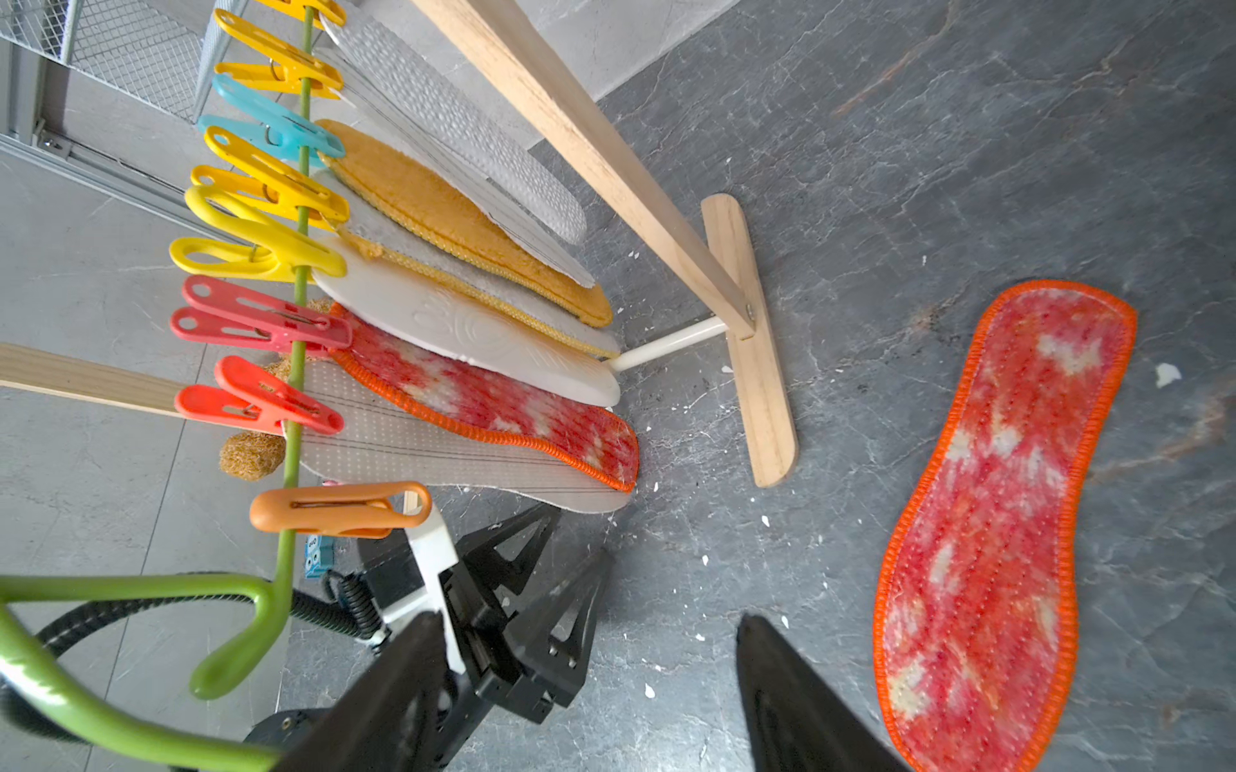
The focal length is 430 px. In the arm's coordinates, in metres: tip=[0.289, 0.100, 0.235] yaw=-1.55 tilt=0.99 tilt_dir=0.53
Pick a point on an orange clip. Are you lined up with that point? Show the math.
Orange clip: pixel (333, 512)
Where the gripper would land if lowered vertically: (817, 588)
Gap right in the picture: about -0.106 m
Gap up in the picture: about 0.028 m
Picture right, in the arm's axes = (cos(yaw), sin(yaw)) = (cos(-1.55), sin(-1.55)) = (0.021, -1.000)
Picture up, in the arm's axes = (-sin(yaw), cos(yaw)) = (1.000, 0.021)
Move = gap right * picture right + gap up * picture up = -0.106 * (0.021, -1.000) + 0.028 * (1.000, 0.021) = (0.026, 0.107) m
New position = tip + move = (0.289, 0.100) + (0.026, 0.107) = (0.315, 0.207) m
Distance to move = sqrt(0.026^2 + 0.107^2) = 0.110 m
Lined up (within 0.02 m)? 0.110 >= 0.02, so no
